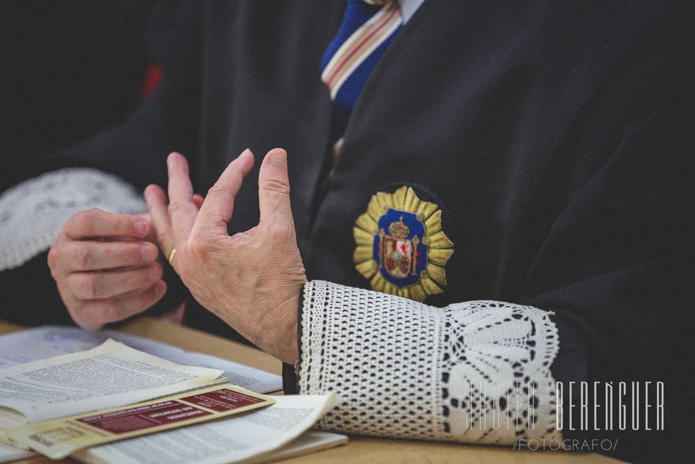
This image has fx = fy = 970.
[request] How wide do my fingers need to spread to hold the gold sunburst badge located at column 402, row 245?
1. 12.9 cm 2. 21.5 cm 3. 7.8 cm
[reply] 3. 7.8 cm
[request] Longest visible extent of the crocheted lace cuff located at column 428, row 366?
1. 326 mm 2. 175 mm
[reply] 2. 175 mm
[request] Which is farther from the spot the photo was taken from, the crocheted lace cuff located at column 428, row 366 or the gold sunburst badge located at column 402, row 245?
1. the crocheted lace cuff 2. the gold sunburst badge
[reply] 2. the gold sunburst badge
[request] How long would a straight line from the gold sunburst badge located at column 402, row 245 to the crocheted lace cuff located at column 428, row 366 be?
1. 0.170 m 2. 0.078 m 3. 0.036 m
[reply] 1. 0.170 m
